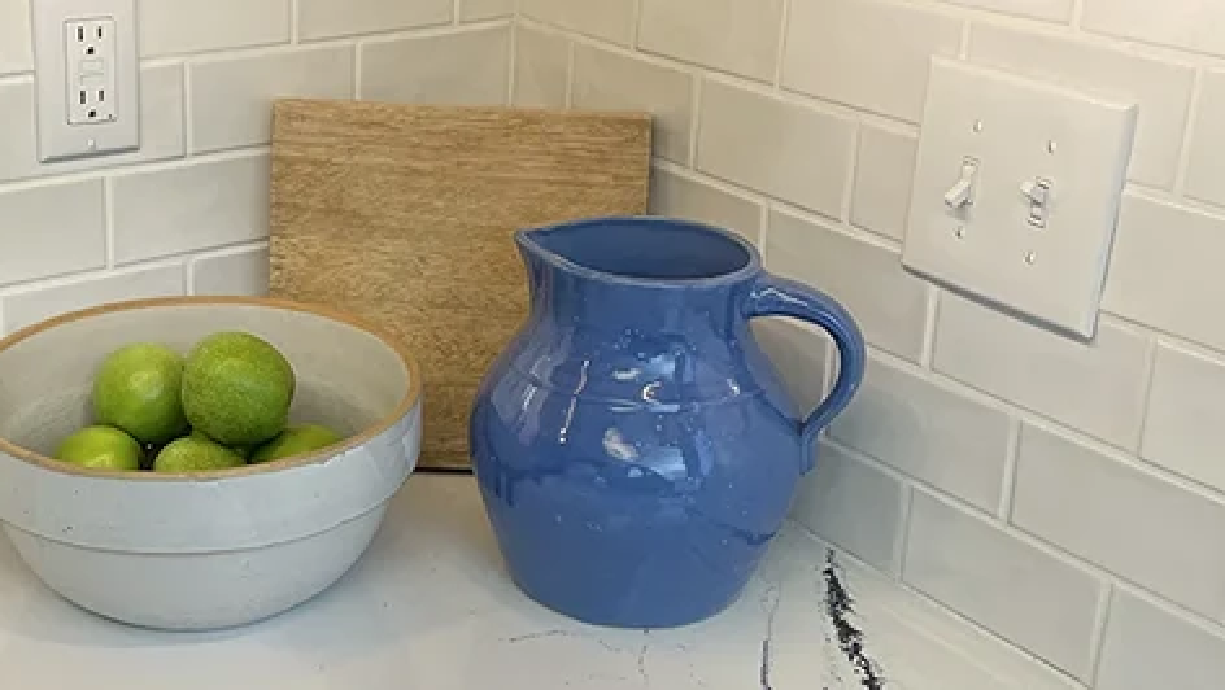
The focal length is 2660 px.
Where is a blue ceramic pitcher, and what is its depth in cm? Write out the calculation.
Position in the image: (647, 421)
Edge pixels: (600, 623), (689, 224)
Span in pixels = √((689 - 600)² + (623 - 224)²) = 409 px
True span ≈ 20.8 cm
Depth = focal length · true span / span in pixels = 2660 · 20.8 / 409 = 135.3 cm
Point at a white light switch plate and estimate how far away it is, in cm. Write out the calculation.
Position in the image: (1005, 185)
Edge pixels: (984, 68), (1055, 328)
Span in pixels = √((1055 - 984)² + (328 - 68)²) = 270 px
True span ≈ 13.2 cm
Depth = focal length · true span / span in pixels = 2660 · 13.2 / 270 = 130.0 cm
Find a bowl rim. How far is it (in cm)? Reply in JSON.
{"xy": [203, 473], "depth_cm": 131.2}
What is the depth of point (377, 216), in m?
1.552
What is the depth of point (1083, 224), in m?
1.280
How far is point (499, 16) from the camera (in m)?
1.639
